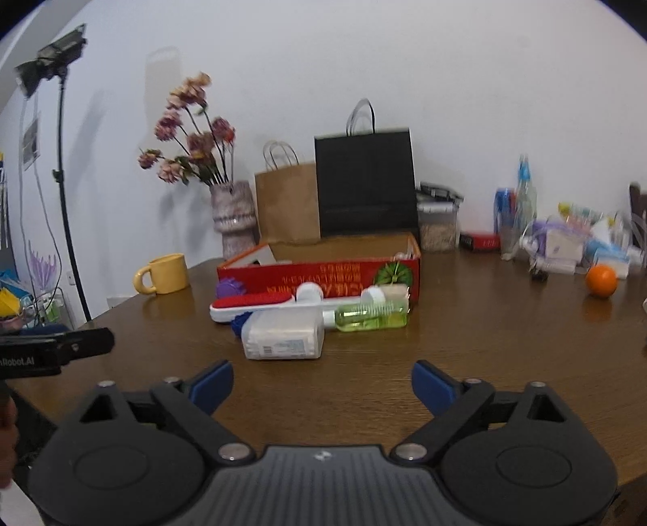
Between the spot at x=392, y=182 and the spot at x=362, y=284, the nearer to the camera turns out to be the spot at x=362, y=284.
The spot at x=481, y=412 lies at roughly 2.9 inches from the camera.
The segment joining the spot at x=392, y=182 and the spot at x=362, y=284 has a length of 15.4 inches.
When the spot at x=278, y=395 and the spot at x=292, y=56 are compared by distance to the camera, the closer is the spot at x=278, y=395.
From the camera's viewpoint, the closer of the spot at x=220, y=170 and the spot at x=376, y=237 is the spot at x=376, y=237.
